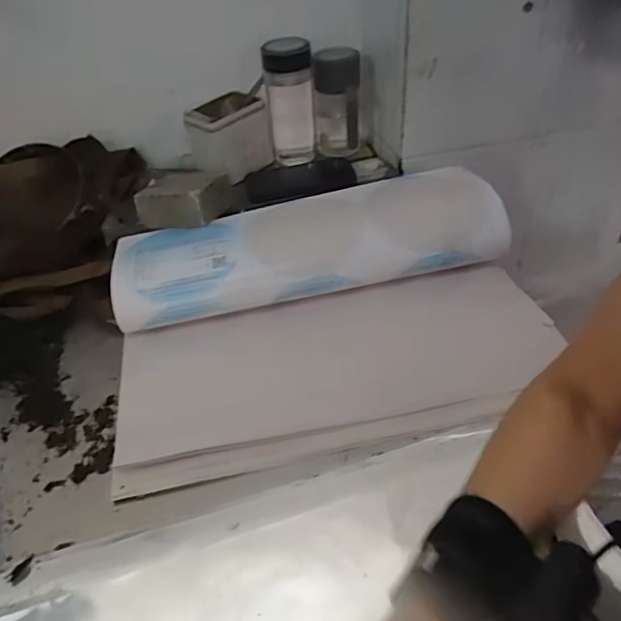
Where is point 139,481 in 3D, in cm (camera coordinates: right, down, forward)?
(-16.3, 16.2, 50.3)

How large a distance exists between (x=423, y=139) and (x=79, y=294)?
54.6cm

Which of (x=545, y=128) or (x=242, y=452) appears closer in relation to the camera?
(x=242, y=452)

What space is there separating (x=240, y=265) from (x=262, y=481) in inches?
10.36

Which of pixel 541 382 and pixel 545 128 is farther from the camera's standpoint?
pixel 545 128

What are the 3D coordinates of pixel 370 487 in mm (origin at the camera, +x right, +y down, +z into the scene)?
(52, 154, 465)

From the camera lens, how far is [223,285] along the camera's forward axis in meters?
0.653

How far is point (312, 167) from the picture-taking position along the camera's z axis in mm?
880

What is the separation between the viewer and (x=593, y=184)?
93.9cm

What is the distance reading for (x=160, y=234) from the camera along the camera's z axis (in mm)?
713

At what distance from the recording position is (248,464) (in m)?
0.513

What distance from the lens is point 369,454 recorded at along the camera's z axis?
507 millimetres

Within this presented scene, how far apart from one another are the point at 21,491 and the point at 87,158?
0.502 metres

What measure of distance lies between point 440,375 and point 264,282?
0.238 m

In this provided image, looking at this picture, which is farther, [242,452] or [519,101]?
[519,101]

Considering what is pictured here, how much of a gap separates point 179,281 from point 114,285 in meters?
0.078

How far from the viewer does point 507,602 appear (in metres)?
0.314

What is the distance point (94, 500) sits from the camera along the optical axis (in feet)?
1.623

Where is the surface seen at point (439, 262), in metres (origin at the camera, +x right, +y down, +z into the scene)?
(0.164, -0.061, 0.685)

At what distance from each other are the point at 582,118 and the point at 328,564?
31.17 inches

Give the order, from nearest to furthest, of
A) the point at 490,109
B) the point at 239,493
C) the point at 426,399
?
the point at 239,493, the point at 426,399, the point at 490,109

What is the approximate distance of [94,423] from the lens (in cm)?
56.8

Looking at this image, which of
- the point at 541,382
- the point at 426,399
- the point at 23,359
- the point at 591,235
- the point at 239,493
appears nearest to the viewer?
the point at 541,382
